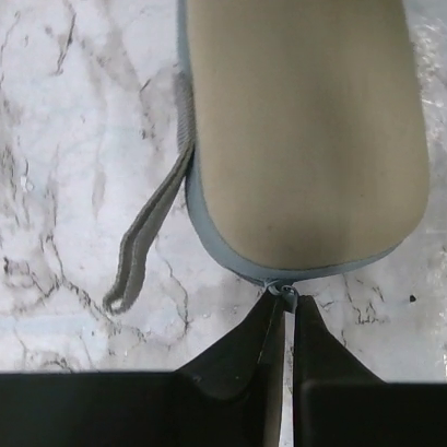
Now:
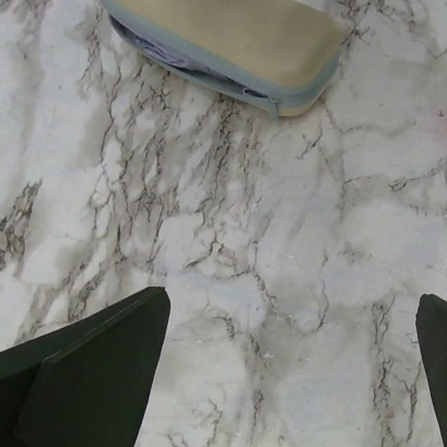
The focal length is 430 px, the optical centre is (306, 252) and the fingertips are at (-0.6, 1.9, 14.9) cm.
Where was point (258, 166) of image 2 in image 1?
[1, 113]
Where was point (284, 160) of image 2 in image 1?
[35, 85]
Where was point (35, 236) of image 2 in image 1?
out of view
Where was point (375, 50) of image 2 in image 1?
out of view
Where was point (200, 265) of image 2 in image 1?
out of view
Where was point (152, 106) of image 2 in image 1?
out of view
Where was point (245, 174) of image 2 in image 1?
out of view
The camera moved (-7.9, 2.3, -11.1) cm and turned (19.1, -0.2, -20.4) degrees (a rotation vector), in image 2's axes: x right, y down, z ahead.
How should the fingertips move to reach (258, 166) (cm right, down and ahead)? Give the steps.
In image 1: (1, 113)
Lens distortion: small
Without the rotation = (1, 113) rotated by (-19.1, 0.2, 20.4) degrees = (66, 171)
Disparity in x = 66 − 258 = -192 px
Pixels from centre = 66 − 306 = -240 px
Depth = (focal length × move right − pixels from centre × move ahead) / disparity = (430 × (-7.9) − (-240) × (-11.1)) / (-192) = (-3397 − 2664) / (-192) = -6061 / (-192) = 31.6 cm
Right of the camera = (x − centre x) × depth / focal length = (258 − 306) × 31.6 / 430 = -3.5 cm
Down from the camera = (y − centre y) × depth / focal length = (166 − 252) × 31.6 / 430 = -6.3 cm
From the fingertips = (right, down, depth) − fingertips = (-3.5, -6.3, 31.6) − (-0.6, 1.9, 14.9) = (-2.9, -8.2, 16.7) cm
Would closing now pinch that exact spot? no
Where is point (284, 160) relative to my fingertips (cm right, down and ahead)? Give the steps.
In image 1: (35, 85)
Lens distortion: small
Without the rotation = (35, 85) rotated by (-19.1, 0.2, 20.4) degrees = (107, 160)
Disparity in x = 107 − 284 = -177 px
Pixels from centre = 107 − 306 = -199 px
Depth = (focal length × move right − pixels from centre × move ahead) / disparity = (430 × (-7.9) − (-199) × (-11.1)) / (-177) = (-3397 − 2208.9) / (-177) = -5605.9 / (-177) = 31.7 cm
Right of the camera = (x − centre x) × depth / focal length = (284 − 306) × 31.7 / 430 = -1.6 cm
Down from the camera = (y − centre y) × depth / focal length = (160 − 252) × 31.7 / 430 = -6.8 cm
From the fingertips = (right, down, depth) − fingertips = (-1.6, -6.8, 31.7) − (-0.6, 1.9, 14.9) = (-1.0, -8.7, 16.8) cm
Would closing now pinch that exact spot? no
